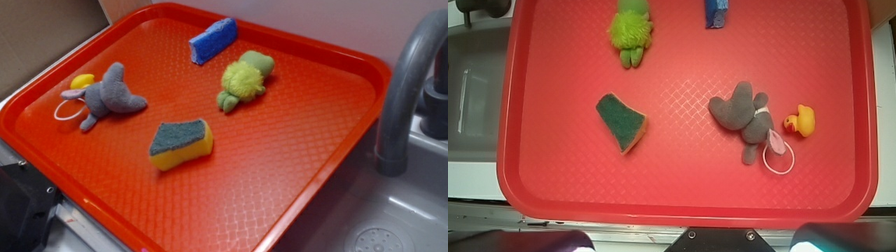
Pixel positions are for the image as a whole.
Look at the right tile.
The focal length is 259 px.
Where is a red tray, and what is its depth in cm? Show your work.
Pixel: (681, 198)
Opposite edges: (503, 96), (873, 96)
Size in pixels = 873 - 503 = 370 px
Real size ≈ 41.3 cm
Depth = focal length · real size / size in pixels = 259 · 41.3 / 370 = 28.9 cm
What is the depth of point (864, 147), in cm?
27.1
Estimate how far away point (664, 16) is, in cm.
29.8
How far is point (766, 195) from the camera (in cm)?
28.1
